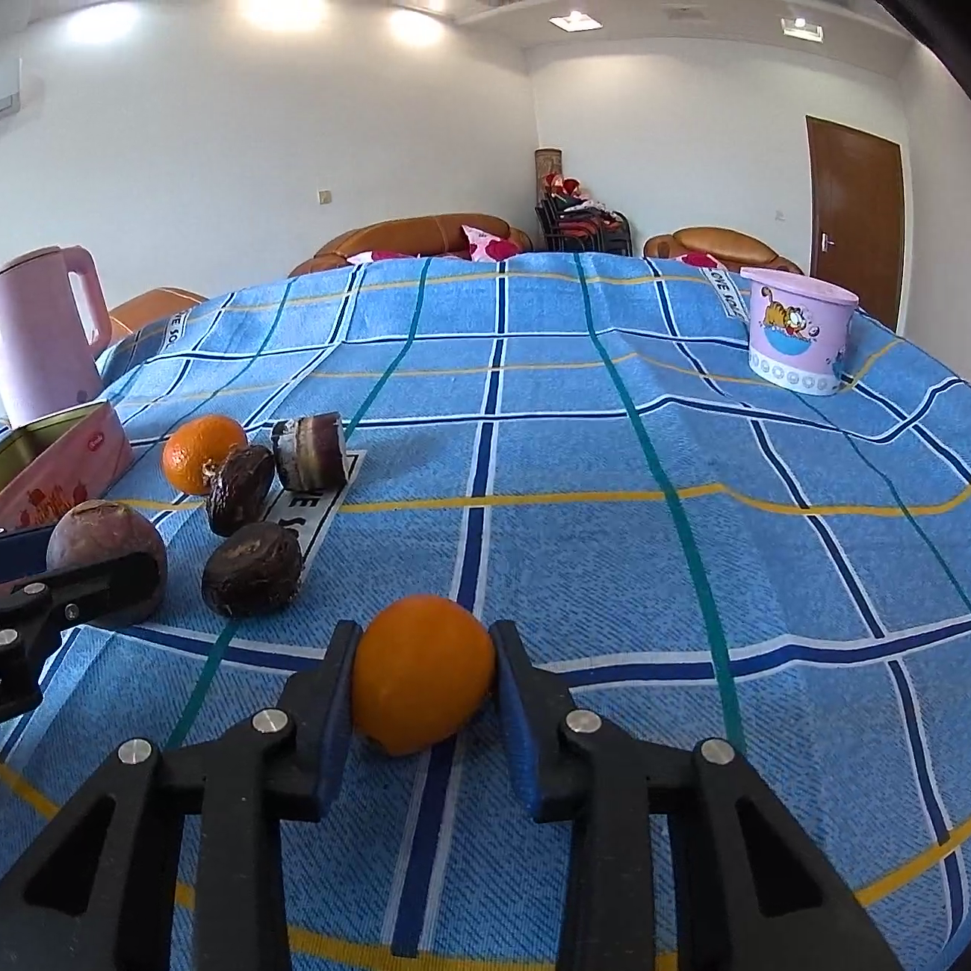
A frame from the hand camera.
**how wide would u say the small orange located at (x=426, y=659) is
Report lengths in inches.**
1.2 inches

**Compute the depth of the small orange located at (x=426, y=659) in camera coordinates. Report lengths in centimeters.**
9.5 centimeters

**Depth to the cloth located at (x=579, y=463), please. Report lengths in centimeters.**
19.3 centimeters

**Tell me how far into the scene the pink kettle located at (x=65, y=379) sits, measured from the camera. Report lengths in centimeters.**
39.0 centimeters

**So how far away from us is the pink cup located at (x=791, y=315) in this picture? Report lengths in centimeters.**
22.2 centimeters

